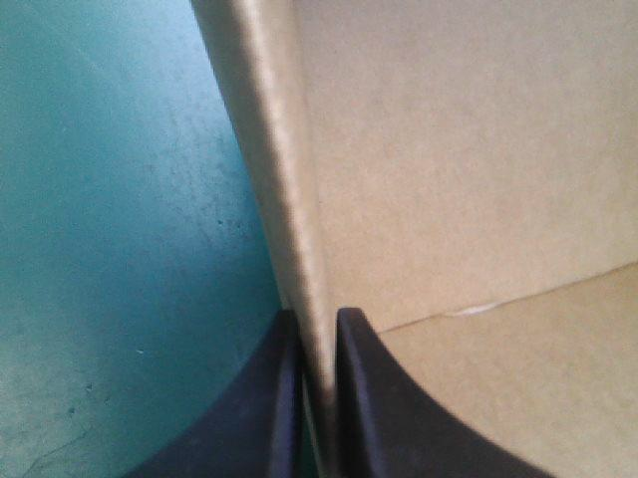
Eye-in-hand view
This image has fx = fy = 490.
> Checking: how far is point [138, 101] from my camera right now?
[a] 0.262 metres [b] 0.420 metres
[a]
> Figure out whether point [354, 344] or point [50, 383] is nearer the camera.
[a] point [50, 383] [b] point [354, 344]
[b]
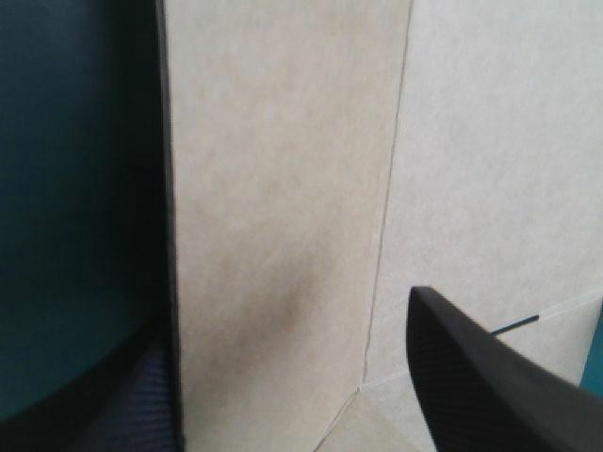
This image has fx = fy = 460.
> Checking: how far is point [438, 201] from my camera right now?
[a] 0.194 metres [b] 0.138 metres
[a]
